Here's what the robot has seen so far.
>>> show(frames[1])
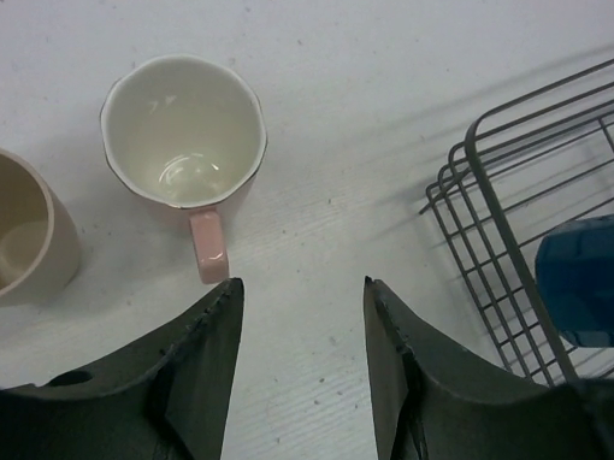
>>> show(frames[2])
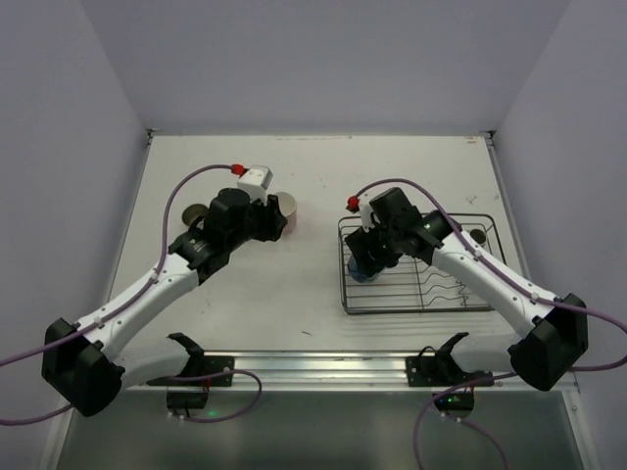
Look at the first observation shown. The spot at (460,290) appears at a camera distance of 37.4 cm.
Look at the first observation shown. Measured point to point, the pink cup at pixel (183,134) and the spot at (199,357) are 23.0 cm apart.
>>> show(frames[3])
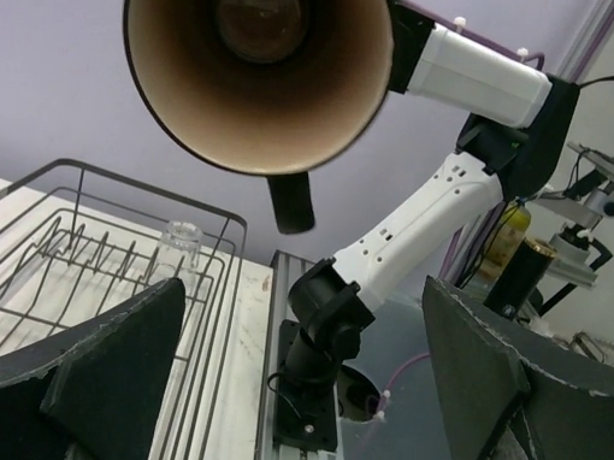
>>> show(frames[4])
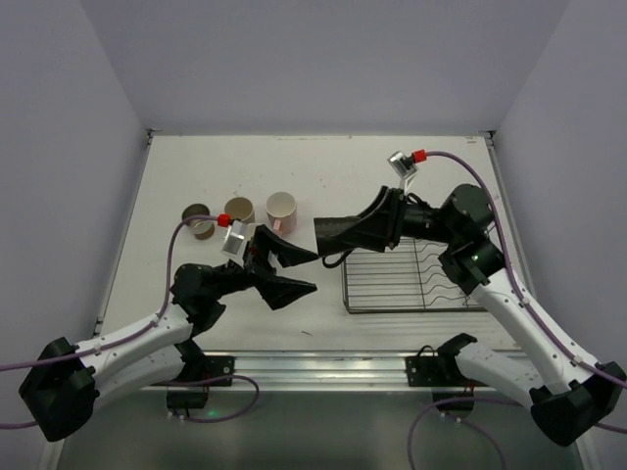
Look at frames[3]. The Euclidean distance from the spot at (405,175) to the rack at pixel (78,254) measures 50.3 cm.
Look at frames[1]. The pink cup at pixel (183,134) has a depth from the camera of 30.7 cm.
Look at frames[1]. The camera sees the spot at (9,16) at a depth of 34.7 cm.
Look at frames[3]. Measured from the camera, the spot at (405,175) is 77.7 cm away.
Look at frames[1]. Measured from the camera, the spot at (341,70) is 39.2 cm away.
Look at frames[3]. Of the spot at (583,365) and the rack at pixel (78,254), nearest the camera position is the spot at (583,365).
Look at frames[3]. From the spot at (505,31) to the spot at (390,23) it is 66.9 cm.
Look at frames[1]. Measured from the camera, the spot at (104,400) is 6.2 cm away.
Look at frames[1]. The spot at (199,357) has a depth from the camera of 10.2 cm.
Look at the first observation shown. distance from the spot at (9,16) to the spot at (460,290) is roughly 39.8 cm
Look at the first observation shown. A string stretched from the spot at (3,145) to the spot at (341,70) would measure 25.7 cm.
